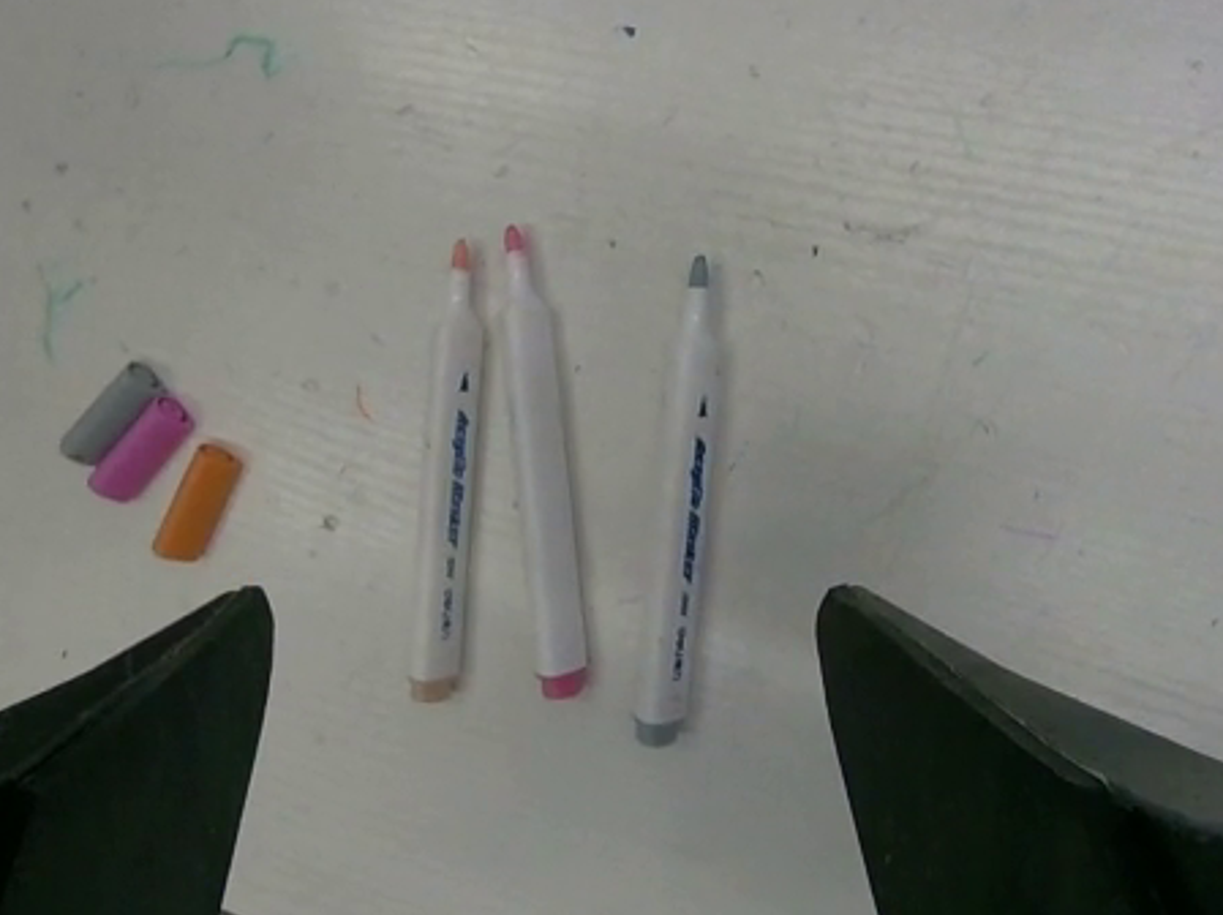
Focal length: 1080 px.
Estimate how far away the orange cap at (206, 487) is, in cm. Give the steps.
Actual span: about 3.2 cm
Edges: (173, 559), (225, 448)
Span in the image = sqrt((225 - 173)^2 + (559 - 448)^2) = 123 px
Distance from the camera = focal length * actual span / span in the image = 1080 * 3.2 / 123 = 28.1 cm
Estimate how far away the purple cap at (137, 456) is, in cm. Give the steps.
Actual span: about 3.3 cm
Edges: (103, 496), (182, 405)
Span in the image = sqrt((182 - 103)^2 + (496 - 405)^2) = 121 px
Distance from the camera = focal length * actual span / span in the image = 1080 * 3.3 / 121 = 29.5 cm
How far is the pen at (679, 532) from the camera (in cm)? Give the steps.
Actual span: about 11.2 cm
Edges: (658, 745), (707, 263)
Span in the image = sqrt((707 - 658)^2 + (745 - 263)^2) = 484 px
Distance from the camera = focal length * actual span / span in the image = 1080 * 11.2 / 484 = 25.0 cm
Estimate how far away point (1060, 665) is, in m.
0.229
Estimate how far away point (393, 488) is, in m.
0.270
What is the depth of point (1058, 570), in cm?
22.8
